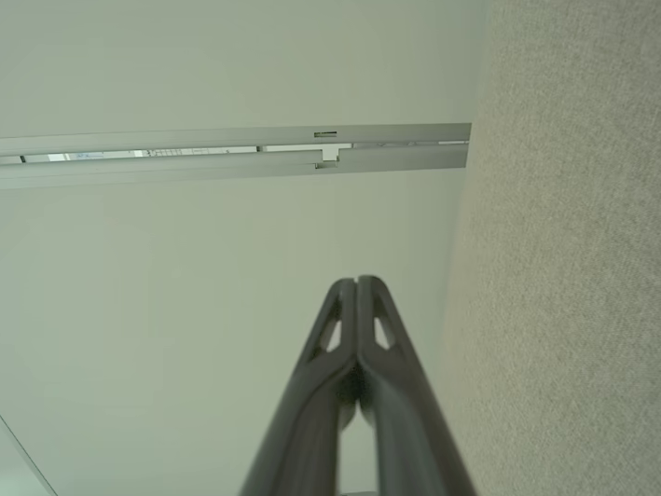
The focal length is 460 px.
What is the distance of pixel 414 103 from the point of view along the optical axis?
70.9cm

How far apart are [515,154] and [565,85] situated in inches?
2.55

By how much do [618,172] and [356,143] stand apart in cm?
56.5

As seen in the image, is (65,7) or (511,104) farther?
(65,7)

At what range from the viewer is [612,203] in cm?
19.3

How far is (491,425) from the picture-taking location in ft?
1.12

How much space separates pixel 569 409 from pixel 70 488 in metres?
1.33

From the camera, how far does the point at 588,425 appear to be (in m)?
0.21

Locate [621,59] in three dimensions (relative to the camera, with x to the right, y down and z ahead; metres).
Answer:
(0.119, -0.077, 0.185)

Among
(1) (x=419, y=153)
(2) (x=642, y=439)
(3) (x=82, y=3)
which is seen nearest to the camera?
(2) (x=642, y=439)

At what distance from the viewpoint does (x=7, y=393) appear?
3.167 ft

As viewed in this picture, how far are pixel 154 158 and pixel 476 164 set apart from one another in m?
0.52

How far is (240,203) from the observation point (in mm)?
770

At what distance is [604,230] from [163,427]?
3.529 feet

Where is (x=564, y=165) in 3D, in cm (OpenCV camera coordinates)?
(11.9, -4.2, 23.0)

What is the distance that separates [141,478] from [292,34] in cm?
110.3

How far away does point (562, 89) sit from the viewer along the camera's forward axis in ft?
0.76

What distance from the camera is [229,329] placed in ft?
2.99

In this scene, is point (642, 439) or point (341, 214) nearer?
point (642, 439)

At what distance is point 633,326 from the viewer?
18.2 centimetres

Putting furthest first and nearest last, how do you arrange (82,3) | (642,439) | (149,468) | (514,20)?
(149,468)
(82,3)
(514,20)
(642,439)

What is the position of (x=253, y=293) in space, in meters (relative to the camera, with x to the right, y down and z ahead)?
(-0.143, 0.085, 0.868)

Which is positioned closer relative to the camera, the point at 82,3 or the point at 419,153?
the point at 82,3
